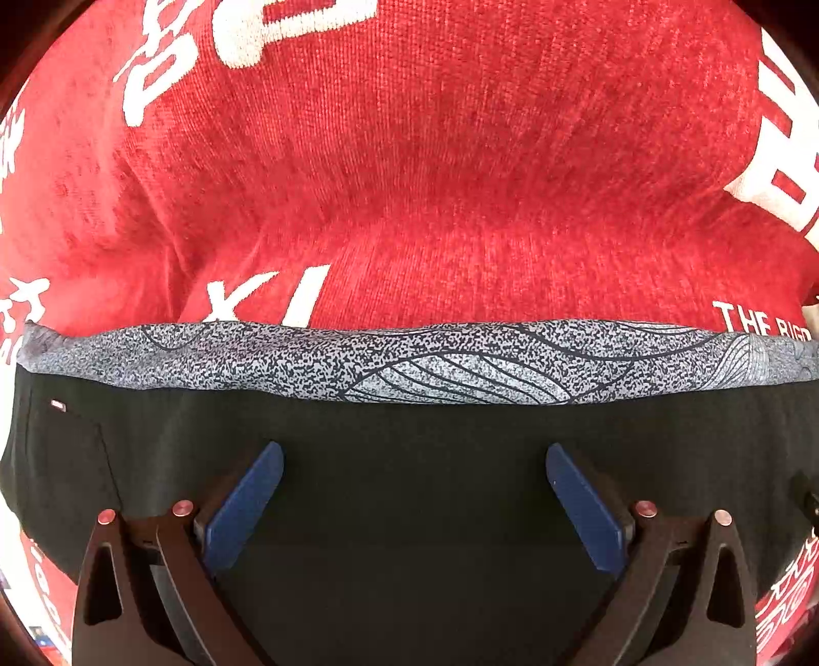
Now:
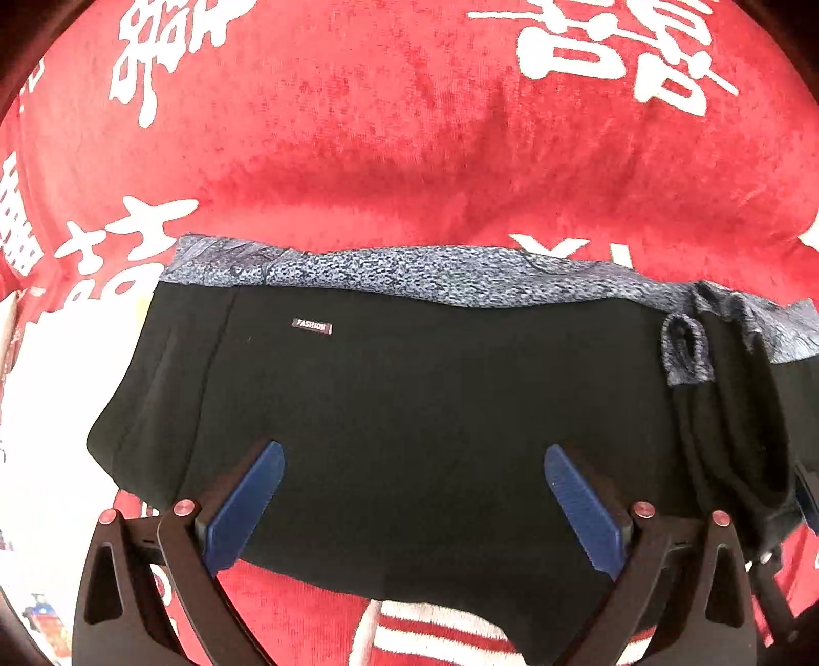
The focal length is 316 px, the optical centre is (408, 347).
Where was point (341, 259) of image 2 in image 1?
[65, 351]
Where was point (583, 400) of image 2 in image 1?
hidden
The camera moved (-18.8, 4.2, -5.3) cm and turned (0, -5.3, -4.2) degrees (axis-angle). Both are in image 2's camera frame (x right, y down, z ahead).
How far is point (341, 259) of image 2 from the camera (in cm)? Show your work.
Same point in image 1: (65, 351)
Lens distortion: too large to triangulate
Depth by eye ≈ 19.4 cm
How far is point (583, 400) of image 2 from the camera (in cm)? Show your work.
Same point in image 1: hidden, so can't triangulate
Depth by eye ≈ 16.1 cm
